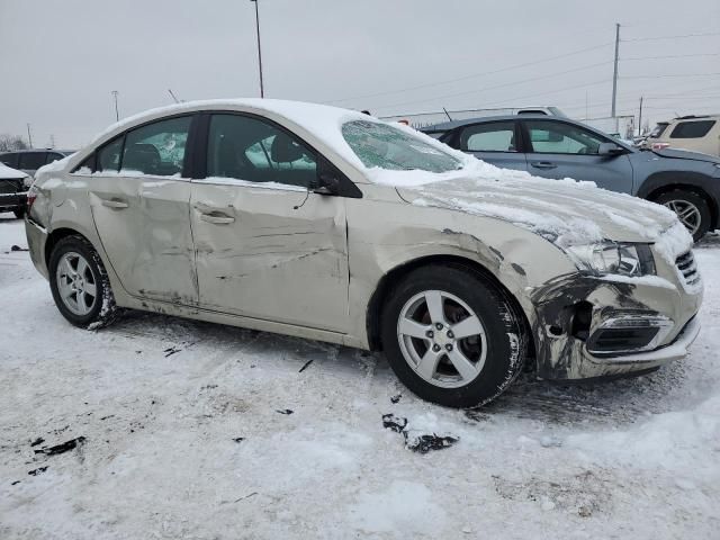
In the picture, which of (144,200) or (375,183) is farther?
(144,200)

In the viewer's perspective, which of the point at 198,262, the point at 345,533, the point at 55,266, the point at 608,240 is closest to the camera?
the point at 345,533

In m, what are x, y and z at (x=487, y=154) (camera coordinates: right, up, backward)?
(1.61, 1.45, -7.11)

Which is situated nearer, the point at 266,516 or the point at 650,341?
the point at 266,516

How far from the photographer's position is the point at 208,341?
3.87 m

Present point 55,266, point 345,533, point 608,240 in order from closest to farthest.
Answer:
1. point 345,533
2. point 608,240
3. point 55,266

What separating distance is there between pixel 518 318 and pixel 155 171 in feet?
8.22

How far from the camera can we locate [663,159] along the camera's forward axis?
6672mm

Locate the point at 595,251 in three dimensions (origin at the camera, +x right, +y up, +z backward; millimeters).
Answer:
(1044, 82, -2500)

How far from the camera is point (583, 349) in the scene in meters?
2.51

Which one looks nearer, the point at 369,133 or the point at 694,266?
the point at 694,266

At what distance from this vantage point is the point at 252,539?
194 cm

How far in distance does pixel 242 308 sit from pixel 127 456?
1.10 m

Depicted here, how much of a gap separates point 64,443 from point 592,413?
2488mm

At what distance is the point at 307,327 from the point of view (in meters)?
3.14

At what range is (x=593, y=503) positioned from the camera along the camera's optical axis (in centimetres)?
207

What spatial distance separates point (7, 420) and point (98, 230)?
1.49 meters

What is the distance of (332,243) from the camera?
117 inches

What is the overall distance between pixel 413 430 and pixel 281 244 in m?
1.22

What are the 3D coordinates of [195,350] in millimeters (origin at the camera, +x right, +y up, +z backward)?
(-1082, -528, -3705)

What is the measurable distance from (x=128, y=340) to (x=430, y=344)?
2277mm

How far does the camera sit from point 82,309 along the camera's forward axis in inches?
163

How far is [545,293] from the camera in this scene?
8.13 feet
